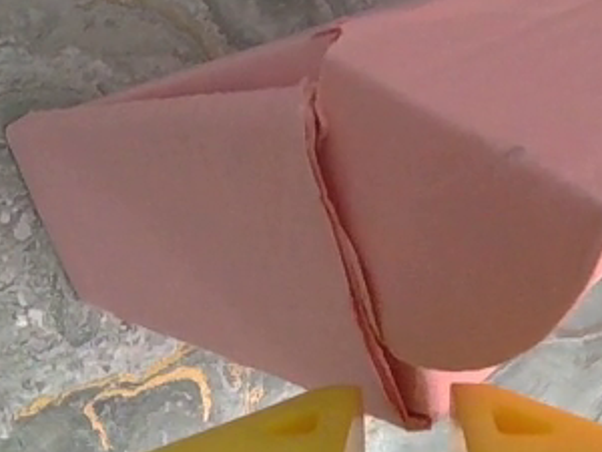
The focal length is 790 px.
Less than 46 millimetres between the lens and the paper box at (544, 113)? Reply YES or NO. NO
Report the depth value at the surface at (69, 422). Measure in mm. 177
Compare the depth of the surface at (426, 151) and the surface at (17, 93); which is closer to the camera? surface at (426, 151)
